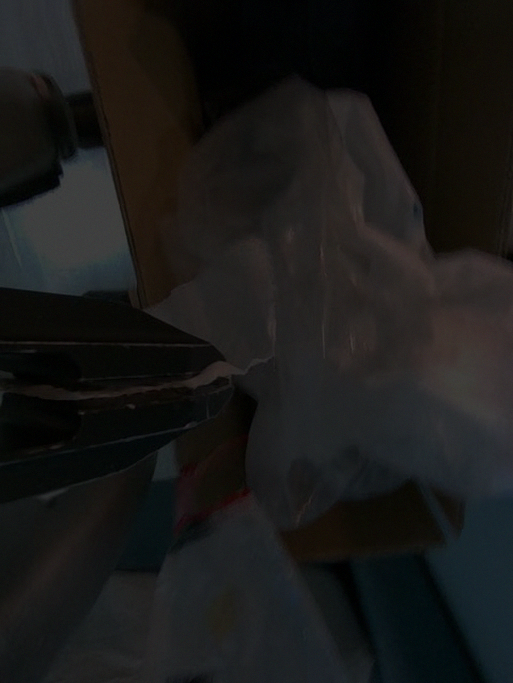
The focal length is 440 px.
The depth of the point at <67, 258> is 72 centimeters.
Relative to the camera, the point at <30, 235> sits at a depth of 70 centimeters.
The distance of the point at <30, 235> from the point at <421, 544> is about 70 centimeters.
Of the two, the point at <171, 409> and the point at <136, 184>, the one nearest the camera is the point at <171, 409>.
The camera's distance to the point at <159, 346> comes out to 8 centimeters.
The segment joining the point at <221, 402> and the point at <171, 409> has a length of 2 centimeters.
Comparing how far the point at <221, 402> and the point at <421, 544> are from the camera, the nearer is the point at <221, 402>.
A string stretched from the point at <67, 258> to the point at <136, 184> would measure 53 centimeters.
